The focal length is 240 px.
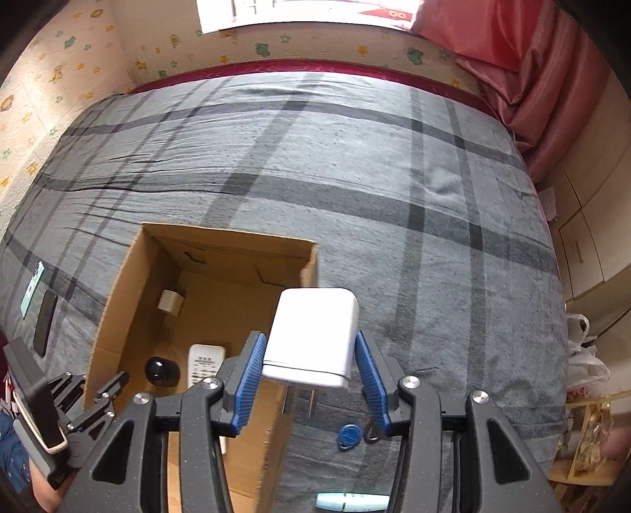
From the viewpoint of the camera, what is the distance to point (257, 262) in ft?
0.847

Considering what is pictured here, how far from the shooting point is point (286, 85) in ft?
1.815

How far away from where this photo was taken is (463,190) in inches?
15.32

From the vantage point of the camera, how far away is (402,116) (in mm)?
481

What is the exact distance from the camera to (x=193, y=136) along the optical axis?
1.603ft

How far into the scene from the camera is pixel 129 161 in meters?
0.480

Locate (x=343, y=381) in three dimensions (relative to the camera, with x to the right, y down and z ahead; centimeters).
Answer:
(1.4, 4.7, 9.8)

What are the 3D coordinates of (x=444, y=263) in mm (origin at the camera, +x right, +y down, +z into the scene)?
(199, -14, 324)

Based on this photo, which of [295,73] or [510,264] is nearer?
[510,264]

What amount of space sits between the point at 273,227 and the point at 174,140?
0.433 metres

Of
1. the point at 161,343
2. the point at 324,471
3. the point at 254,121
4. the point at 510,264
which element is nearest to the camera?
the point at 324,471

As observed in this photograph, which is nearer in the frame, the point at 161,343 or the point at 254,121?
the point at 161,343

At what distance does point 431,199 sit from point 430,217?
0.139 feet

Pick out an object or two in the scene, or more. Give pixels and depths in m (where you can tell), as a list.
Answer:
- white power adapter (316,316): 0.116 m
- red curtain (532,79)
- blue key fob (349,436): 0.232 m

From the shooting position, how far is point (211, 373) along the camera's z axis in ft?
0.808

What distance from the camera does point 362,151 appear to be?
1.410 ft

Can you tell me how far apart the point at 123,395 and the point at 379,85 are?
90.4 centimetres

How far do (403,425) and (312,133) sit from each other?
52.7 cm
